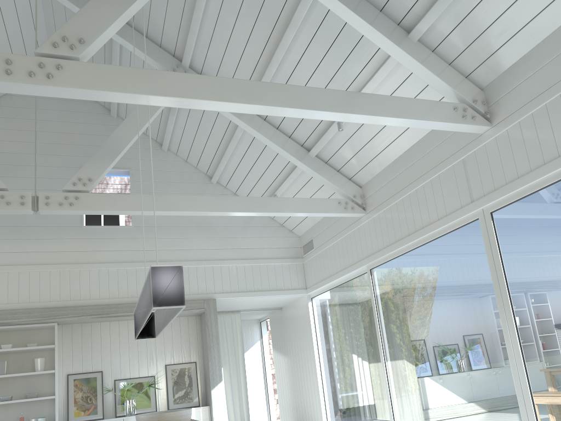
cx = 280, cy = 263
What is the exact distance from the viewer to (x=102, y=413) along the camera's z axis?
718 cm

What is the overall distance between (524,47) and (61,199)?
4.69 metres

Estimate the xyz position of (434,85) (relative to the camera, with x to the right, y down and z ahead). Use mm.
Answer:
(1406, -1625, 4419)

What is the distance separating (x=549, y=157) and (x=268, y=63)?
316 cm

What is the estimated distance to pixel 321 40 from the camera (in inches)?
193

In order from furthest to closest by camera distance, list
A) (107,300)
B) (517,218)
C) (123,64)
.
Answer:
(107,300) > (123,64) > (517,218)

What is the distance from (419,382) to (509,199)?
238 centimetres

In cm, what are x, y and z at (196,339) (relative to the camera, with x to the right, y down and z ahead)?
(-139, 125, 796)

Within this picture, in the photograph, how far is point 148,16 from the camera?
577 cm

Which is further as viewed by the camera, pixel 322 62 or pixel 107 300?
pixel 107 300

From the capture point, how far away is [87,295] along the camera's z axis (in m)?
7.24

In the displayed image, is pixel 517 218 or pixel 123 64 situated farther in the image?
pixel 123 64

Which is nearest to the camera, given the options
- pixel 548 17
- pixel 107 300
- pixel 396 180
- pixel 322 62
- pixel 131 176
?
pixel 548 17

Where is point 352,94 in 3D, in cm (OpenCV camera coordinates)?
(59, -138, 395)

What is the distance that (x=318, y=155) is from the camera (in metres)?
6.49

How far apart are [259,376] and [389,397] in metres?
5.24

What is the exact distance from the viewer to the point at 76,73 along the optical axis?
10.5ft

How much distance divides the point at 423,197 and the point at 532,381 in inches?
87.0

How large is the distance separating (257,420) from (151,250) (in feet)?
16.4

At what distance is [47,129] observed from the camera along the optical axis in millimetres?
7654

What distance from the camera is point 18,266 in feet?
23.0

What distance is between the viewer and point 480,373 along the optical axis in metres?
4.67

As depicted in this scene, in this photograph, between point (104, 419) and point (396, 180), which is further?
point (104, 419)
